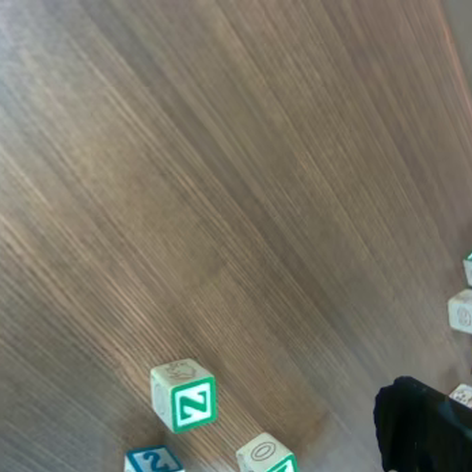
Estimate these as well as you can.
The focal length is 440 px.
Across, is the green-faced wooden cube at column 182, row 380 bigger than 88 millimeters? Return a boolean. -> false
